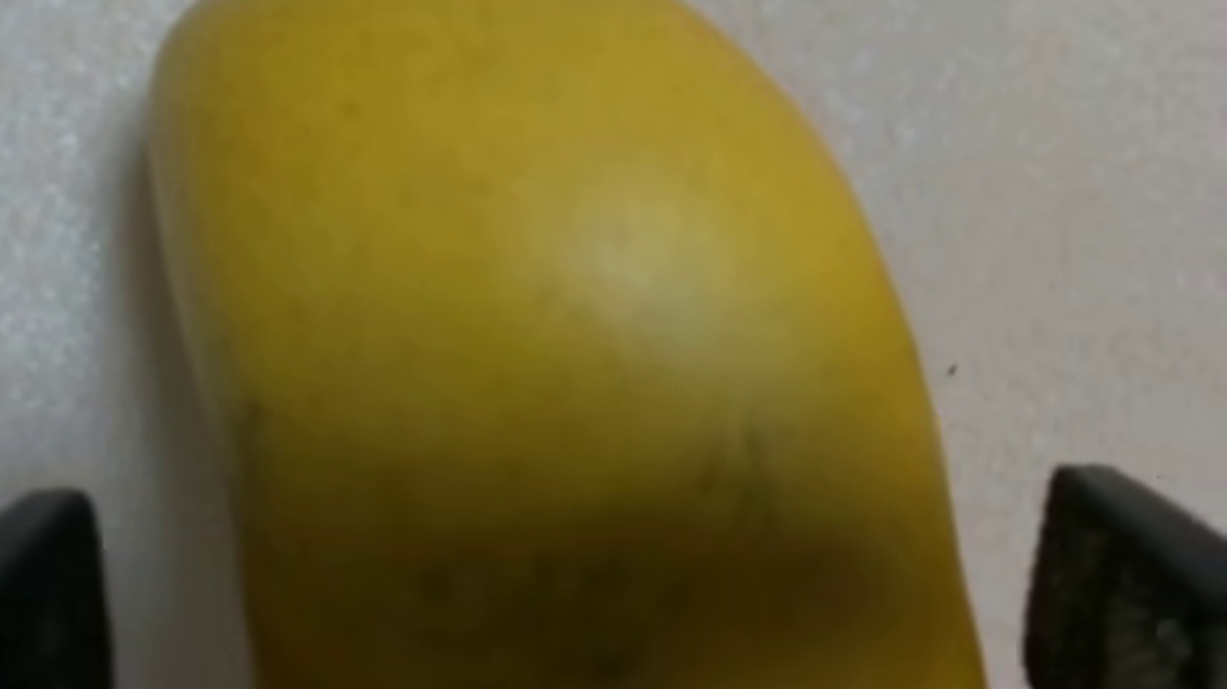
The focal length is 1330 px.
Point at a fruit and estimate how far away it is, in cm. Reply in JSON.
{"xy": [547, 367], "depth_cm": 8.6}
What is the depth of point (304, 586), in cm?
9.2
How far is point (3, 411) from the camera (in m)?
0.136
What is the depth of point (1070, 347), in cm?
14.9
